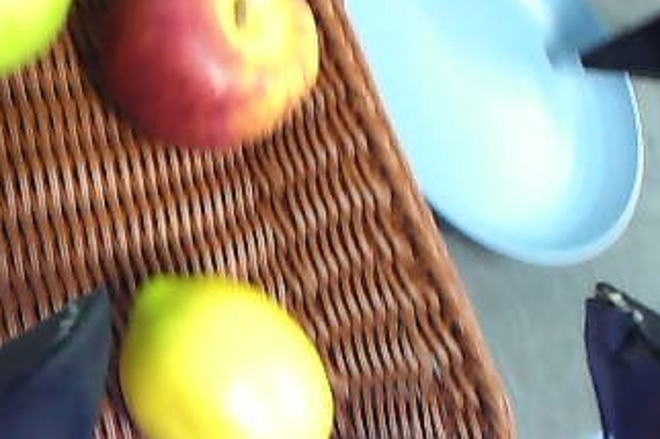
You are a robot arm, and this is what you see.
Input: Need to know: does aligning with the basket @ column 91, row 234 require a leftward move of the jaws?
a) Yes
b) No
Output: a)
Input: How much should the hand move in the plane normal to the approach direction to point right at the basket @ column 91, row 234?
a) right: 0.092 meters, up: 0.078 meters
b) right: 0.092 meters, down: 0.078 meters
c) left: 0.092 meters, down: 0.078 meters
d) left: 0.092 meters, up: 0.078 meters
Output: c)
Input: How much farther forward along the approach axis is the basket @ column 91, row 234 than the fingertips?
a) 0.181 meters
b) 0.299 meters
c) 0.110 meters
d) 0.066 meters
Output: a)
